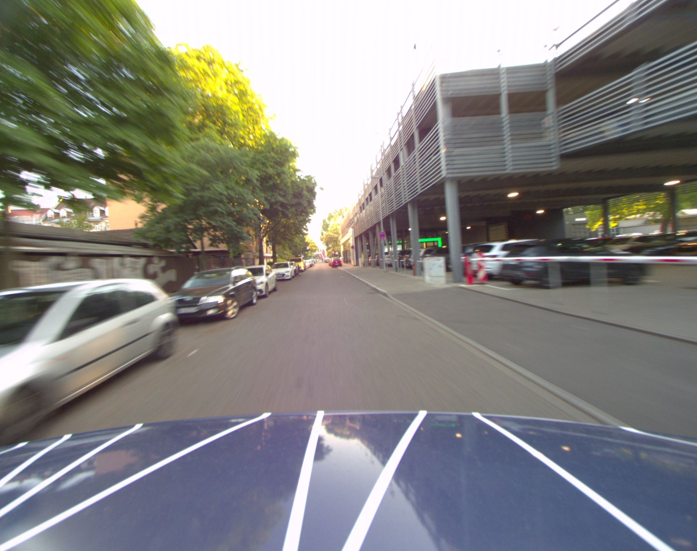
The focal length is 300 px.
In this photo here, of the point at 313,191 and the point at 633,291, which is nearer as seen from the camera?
the point at 633,291

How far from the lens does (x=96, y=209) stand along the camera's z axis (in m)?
4.66

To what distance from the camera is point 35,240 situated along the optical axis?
27.3ft

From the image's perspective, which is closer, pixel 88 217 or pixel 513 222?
pixel 88 217

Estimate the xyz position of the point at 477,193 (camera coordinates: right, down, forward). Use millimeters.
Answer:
(9035, -5862, 22118)

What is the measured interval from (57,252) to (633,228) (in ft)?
270

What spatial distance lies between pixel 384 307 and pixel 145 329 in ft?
23.0

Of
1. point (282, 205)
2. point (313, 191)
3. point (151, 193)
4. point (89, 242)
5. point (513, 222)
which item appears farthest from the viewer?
point (513, 222)

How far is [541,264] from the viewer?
7.90m

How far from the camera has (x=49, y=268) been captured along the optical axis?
23.1 feet

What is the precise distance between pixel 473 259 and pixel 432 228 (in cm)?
3502

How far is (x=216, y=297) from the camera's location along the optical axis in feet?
25.5

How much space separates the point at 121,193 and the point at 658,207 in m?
56.0

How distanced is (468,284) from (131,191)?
11166mm

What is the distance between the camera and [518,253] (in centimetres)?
1038

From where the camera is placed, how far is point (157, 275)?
12139 millimetres

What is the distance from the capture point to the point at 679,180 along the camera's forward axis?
22729mm

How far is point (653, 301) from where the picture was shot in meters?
7.79

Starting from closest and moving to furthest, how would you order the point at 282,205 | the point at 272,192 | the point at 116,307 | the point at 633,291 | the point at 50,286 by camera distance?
the point at 116,307, the point at 50,286, the point at 633,291, the point at 272,192, the point at 282,205

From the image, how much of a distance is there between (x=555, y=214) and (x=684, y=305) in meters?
32.0

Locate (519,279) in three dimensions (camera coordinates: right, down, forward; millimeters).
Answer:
(5281, 91, 10033)

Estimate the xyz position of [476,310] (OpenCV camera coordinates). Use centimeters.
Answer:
(329, 88, 830)
